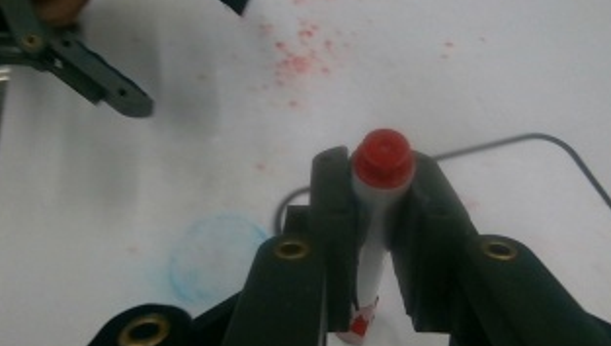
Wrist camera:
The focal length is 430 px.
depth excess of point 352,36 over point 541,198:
0.07 m
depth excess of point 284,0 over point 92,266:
0.10 m
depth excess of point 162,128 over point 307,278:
0.17 m
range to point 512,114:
0.23 m
